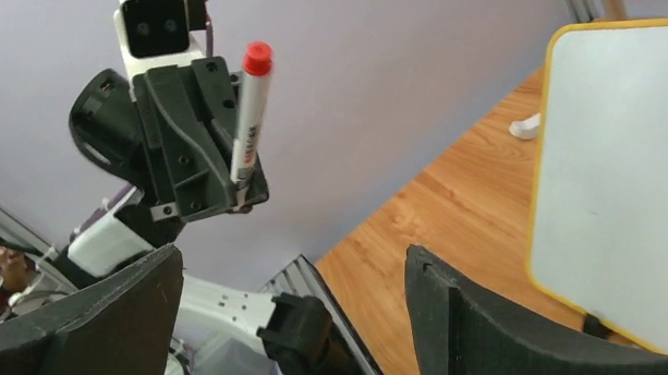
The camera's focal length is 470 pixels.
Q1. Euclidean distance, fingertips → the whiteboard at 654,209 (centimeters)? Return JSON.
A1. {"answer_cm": 37.7}

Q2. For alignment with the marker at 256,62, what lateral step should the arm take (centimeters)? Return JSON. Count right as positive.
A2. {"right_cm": -1.3}

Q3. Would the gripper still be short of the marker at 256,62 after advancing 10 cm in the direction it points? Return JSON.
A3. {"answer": false}

